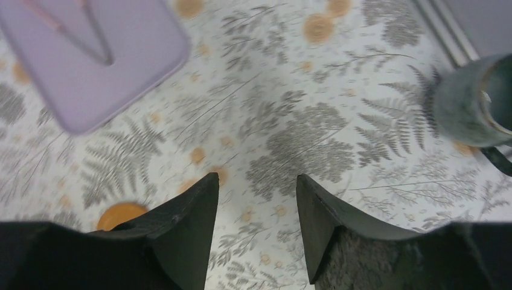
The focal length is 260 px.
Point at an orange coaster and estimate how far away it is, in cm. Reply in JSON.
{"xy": [123, 211], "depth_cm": 36.2}
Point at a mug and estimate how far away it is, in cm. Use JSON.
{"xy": [473, 93], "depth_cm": 24.7}
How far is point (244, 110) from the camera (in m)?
0.352
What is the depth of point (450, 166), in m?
0.327
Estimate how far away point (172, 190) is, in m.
0.361
